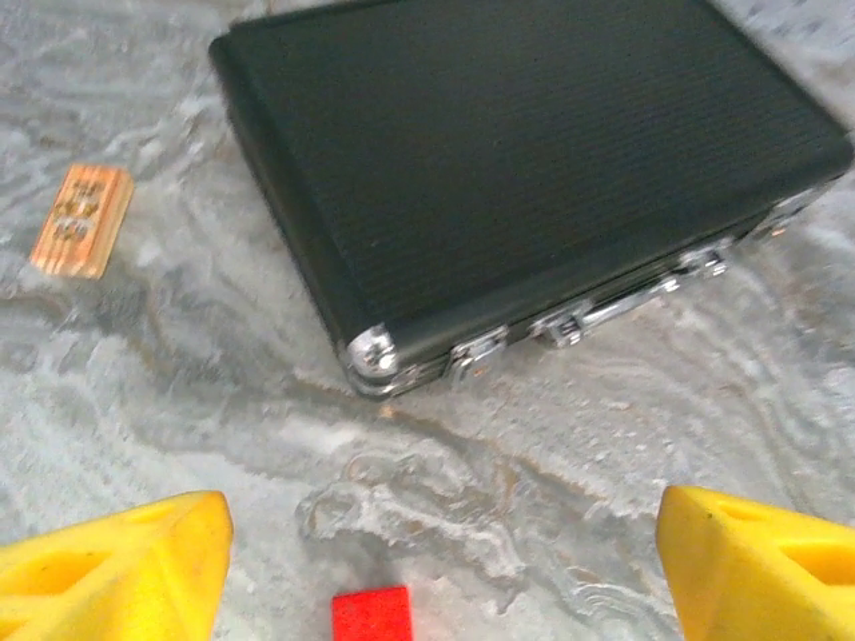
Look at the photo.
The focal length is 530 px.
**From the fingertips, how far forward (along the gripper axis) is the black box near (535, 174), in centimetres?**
18.0 centimetres

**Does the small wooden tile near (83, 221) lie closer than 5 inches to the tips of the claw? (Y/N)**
N

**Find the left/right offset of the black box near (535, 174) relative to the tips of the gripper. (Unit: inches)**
right by 1.7 inches

